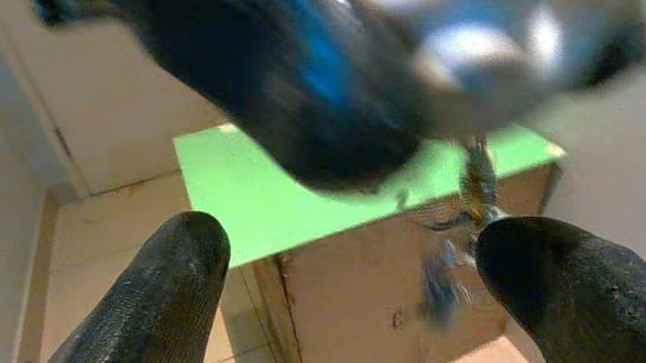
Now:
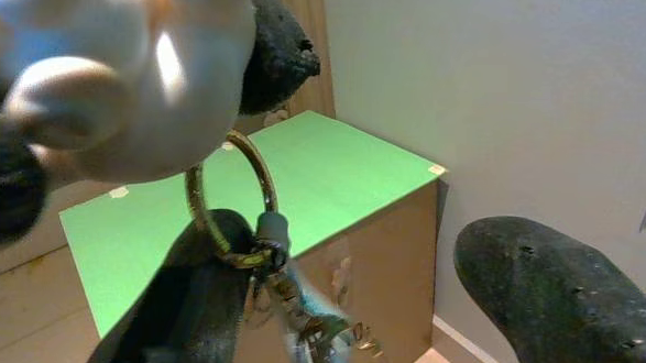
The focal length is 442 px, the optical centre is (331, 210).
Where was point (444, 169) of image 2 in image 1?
[562, 152]
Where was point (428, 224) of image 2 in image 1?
[530, 207]
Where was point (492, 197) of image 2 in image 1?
[611, 188]
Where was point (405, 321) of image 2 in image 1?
[484, 302]
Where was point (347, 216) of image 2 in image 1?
[450, 182]
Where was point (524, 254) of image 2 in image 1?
on the gripper
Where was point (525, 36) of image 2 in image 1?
out of view
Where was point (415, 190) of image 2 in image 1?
[526, 168]
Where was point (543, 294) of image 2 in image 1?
on the gripper
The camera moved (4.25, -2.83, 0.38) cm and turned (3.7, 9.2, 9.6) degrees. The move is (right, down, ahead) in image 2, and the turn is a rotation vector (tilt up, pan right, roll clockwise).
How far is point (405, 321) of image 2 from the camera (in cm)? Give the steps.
In image 1: (484, 302)
Lens distortion: small
Without the rotation = (484, 302) rotated by (-3.7, -9.2, -9.6) degrees = (425, 307)
Disparity in x = 425 - 405 = 20 px
Pixels from centre = 425 - 331 = 94 px
Depth = (focal length * move right - pixels from centre * move ahead) / disparity = (442 * 4.25 - 94 * 0.38) / 20 = (1878.5 - 35.72) / 20 = 1842.78 / 20 = 92.1 cm
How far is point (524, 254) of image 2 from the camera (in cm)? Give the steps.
In image 1: it moves with the camera, so can't triangulate
Estimated depth ≈ 7.9 cm
